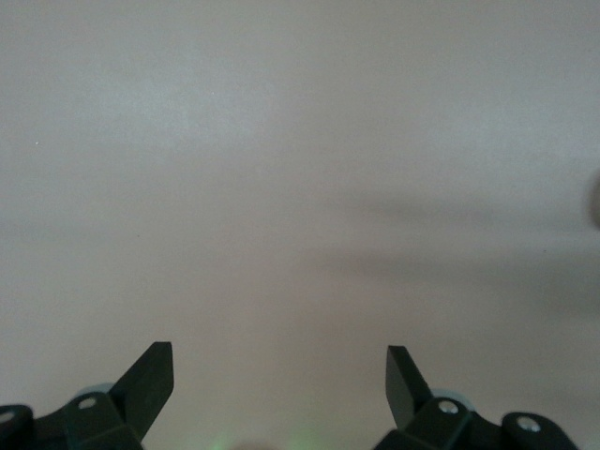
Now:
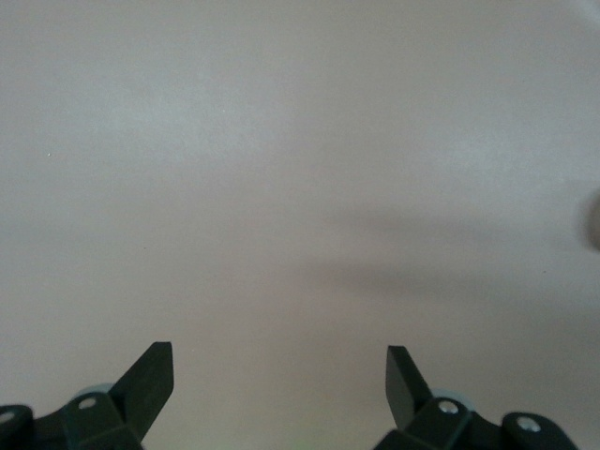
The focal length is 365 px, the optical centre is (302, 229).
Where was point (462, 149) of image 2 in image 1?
[460, 127]
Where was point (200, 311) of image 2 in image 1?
[196, 300]
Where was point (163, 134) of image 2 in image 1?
[152, 119]
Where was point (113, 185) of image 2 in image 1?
[103, 173]
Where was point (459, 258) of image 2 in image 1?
[459, 239]
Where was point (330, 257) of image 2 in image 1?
[326, 241]
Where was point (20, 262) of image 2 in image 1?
[12, 255]
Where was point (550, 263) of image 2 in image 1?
[552, 243]
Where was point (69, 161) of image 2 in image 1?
[57, 150]
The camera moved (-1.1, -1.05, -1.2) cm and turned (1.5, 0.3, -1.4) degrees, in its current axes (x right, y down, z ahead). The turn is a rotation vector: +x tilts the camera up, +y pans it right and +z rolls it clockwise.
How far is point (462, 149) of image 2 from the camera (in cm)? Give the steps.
Same point in image 1: (460, 127)
Lens distortion: small
Without the rotation = (460, 127) rotated by (-1.5, -0.3, 1.4) degrees = (459, 141)
Shift in y = 141 - 149 = -8 px, too small to triangulate
Depth ≈ 58.1 cm
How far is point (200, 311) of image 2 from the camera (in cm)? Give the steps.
Same point in image 1: (196, 300)
Lens distortion: small
Without the rotation = (196, 300) rotated by (-1.5, -0.3, 1.4) degrees = (192, 307)
Shift in x = 192 - 200 = -8 px, too small to triangulate
Depth ≈ 61.6 cm
